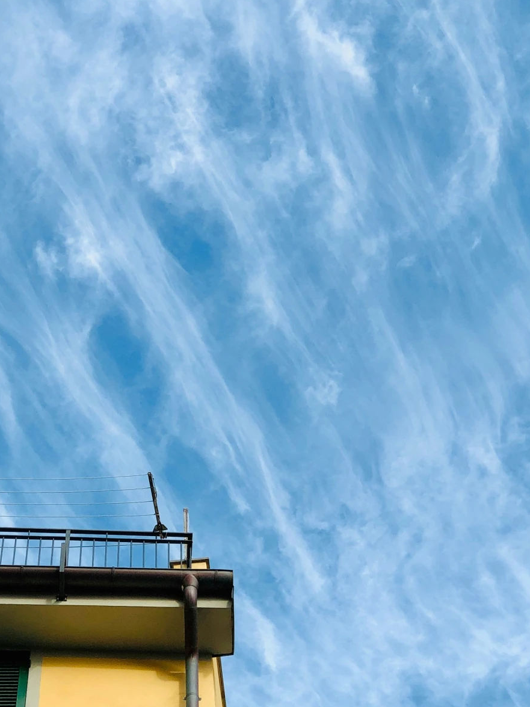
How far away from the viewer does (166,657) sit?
13.5m

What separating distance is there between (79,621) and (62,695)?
0.85 m

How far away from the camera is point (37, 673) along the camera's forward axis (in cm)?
1317

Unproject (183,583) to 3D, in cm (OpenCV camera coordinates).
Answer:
(-89, 255, 1346)

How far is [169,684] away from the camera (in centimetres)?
1319

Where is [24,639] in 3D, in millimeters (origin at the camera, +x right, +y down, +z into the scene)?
(-2668, 3177, 13433)

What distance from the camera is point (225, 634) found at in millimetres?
13747

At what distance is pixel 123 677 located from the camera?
13.2 m

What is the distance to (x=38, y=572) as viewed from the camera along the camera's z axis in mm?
13398

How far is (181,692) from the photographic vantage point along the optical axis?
515 inches

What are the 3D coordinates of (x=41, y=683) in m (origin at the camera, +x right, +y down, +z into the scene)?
(-2.42, 3.57, 13.06)

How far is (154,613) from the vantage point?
13374 mm

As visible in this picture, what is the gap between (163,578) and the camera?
13.5 m
